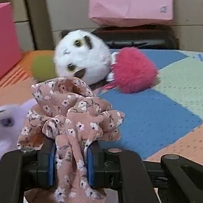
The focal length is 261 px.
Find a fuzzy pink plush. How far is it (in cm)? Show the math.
Pixel: (131, 70)
Opposite edges: (111, 69), (158, 73)
Size in the image = √((158 - 111)² + (73 - 69)²) = 47 px
Real size ≈ 6.0 cm
Depth = focal length · real size / size in the image = 261 · 6.0 / 47 = 33.3 cm
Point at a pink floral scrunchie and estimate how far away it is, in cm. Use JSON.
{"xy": [70, 119], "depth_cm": 12.8}
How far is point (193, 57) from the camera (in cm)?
39.4
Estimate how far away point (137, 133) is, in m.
0.254
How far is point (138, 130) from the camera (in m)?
0.258
